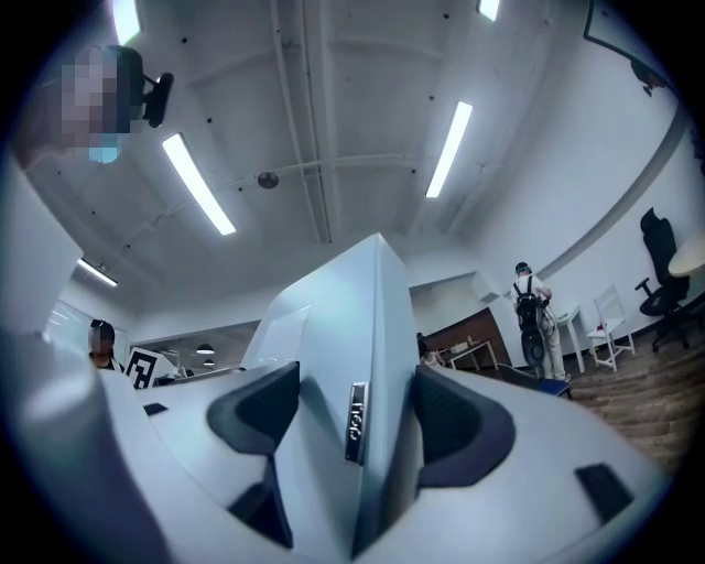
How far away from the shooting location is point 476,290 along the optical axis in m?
3.15

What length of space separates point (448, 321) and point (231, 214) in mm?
6130

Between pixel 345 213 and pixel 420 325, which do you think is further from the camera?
pixel 420 325

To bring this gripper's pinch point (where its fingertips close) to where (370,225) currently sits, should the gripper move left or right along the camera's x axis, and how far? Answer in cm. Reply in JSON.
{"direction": "right", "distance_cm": 34.2}

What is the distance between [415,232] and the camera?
3.44m

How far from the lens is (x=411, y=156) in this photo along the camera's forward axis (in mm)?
1653

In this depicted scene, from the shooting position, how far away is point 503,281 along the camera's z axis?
8.414 ft

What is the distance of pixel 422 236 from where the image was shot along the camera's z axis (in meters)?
3.44

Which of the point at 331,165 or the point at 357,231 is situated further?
the point at 357,231

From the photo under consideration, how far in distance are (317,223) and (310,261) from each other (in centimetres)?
73.4

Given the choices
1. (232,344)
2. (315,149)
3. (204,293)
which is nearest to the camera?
(315,149)

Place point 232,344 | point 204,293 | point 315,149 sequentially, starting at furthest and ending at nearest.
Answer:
1. point 232,344
2. point 204,293
3. point 315,149

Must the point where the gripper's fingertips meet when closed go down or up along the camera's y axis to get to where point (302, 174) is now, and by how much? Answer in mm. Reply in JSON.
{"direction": "up", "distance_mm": 1530}

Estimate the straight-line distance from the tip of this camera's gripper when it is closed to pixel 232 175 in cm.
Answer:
281.6

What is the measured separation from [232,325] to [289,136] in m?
3.01

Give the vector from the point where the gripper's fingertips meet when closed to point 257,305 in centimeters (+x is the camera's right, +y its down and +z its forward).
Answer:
(-169.2, 34.2, 253.0)

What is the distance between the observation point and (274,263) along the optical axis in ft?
9.92

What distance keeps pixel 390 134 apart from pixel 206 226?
3.40 meters

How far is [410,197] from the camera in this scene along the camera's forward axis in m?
2.84

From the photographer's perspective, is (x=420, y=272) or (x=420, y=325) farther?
(x=420, y=325)

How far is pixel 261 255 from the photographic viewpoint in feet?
10.15

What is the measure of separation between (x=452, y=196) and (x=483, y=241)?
112.9cm

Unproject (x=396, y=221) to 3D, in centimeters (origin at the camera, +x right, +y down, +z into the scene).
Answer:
(88.9, -131.0, 336.2)

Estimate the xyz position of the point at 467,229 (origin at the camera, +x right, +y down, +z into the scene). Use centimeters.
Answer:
(254.2, -120.3, 320.2)

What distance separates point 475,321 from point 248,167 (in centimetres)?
557.5

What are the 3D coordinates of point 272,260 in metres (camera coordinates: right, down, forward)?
(-1.614, -0.446, 3.052)

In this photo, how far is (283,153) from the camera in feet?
5.71
